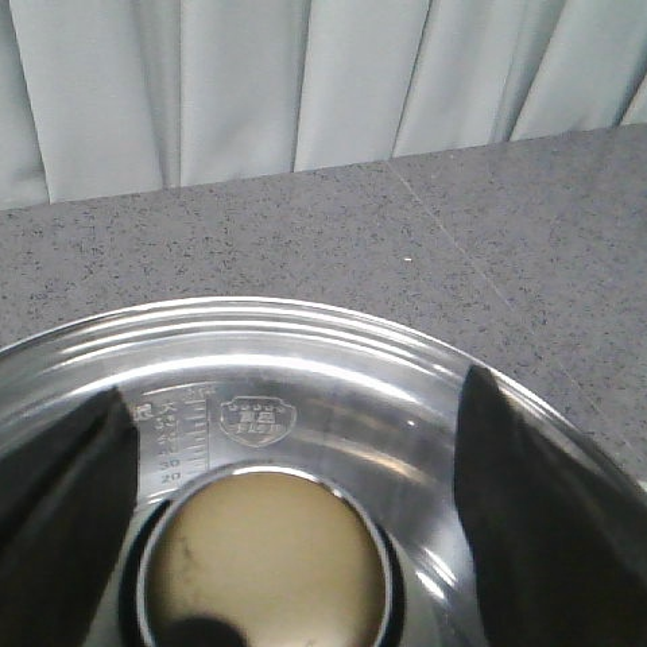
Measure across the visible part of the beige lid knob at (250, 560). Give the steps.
Physical span ~ 3.8 cm
Edge pixels: (151, 560), (379, 560)
Span in pixels = 379 - 151 = 228 px
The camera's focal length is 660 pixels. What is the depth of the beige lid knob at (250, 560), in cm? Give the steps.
Distance from the camera = focal length * physical span / span in pixels = 660 * 3.8 / 228 = 11.0 cm
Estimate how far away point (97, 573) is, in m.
0.093
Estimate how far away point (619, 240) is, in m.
0.522
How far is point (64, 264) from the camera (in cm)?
43.1
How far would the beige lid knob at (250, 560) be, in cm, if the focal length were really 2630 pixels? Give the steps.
Distance from the camera = focal length * physical span / span in pixels = 2630 * 3.8 / 228 = 43.8 cm
